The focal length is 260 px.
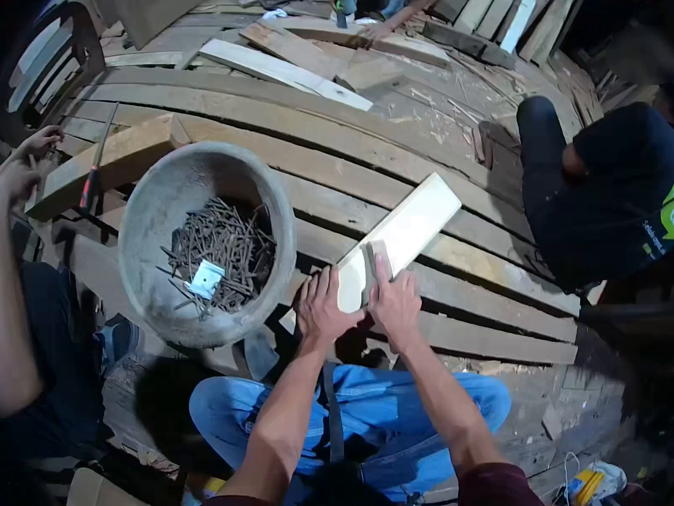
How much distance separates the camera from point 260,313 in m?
0.314

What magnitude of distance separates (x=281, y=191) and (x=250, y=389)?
0.973ft

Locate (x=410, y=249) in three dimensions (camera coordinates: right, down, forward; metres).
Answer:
(0.154, -0.008, 0.531)

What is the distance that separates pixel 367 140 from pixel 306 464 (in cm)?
68.3

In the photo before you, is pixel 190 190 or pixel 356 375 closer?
pixel 190 190

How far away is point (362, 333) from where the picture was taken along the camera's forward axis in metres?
0.634

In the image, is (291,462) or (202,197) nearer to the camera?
(291,462)

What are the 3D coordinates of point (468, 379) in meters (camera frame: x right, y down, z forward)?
(0.241, 0.239, 0.398)

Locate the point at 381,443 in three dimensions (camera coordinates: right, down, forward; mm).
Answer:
(83, 403, 434)

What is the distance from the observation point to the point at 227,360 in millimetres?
502

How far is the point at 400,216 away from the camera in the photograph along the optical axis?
540 mm

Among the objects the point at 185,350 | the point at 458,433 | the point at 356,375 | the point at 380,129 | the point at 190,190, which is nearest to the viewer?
the point at 458,433

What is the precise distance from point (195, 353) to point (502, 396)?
2.319ft

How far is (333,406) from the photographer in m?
0.402

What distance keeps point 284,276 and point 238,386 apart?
191 millimetres

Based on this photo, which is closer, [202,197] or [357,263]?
[202,197]

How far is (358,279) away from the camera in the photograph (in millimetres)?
512

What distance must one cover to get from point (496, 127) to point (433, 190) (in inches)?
22.29

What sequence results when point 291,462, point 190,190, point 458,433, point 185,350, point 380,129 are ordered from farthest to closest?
point 380,129 > point 185,350 > point 190,190 > point 458,433 > point 291,462

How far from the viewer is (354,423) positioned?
42.0 cm

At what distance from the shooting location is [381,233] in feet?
1.740

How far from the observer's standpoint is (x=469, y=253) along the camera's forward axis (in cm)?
59.1

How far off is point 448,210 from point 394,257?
17.9 cm
